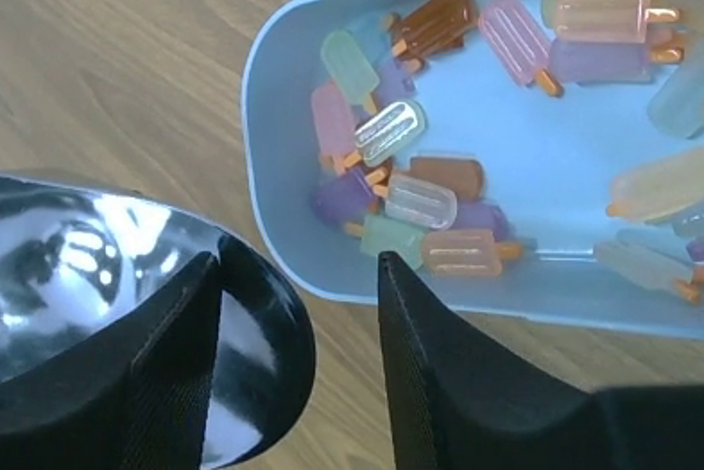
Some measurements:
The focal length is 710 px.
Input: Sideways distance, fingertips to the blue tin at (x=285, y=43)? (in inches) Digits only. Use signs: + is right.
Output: -0.3
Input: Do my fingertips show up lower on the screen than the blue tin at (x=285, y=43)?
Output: yes
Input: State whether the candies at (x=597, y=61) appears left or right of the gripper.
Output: right
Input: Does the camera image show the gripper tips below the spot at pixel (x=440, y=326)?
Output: no
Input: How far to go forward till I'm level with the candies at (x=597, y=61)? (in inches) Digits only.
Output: 2.8
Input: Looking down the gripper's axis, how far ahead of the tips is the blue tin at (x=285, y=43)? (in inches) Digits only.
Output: 4.7
